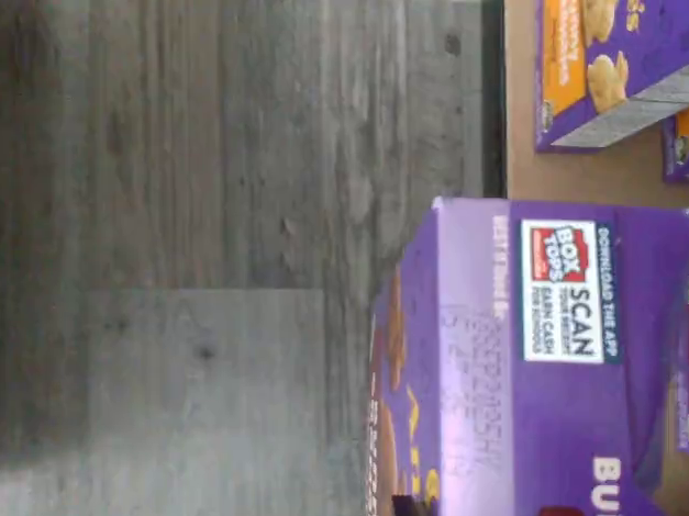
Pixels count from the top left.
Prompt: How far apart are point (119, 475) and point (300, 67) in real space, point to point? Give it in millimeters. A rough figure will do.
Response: 360

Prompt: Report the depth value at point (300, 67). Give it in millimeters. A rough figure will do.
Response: 560

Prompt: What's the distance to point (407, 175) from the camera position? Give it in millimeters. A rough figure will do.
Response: 564

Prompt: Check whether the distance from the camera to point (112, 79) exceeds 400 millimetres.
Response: Yes.

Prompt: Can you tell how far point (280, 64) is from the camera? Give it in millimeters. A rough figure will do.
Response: 558

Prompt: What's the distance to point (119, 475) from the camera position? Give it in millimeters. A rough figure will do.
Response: 519

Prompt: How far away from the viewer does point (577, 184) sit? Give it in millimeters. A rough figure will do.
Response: 507

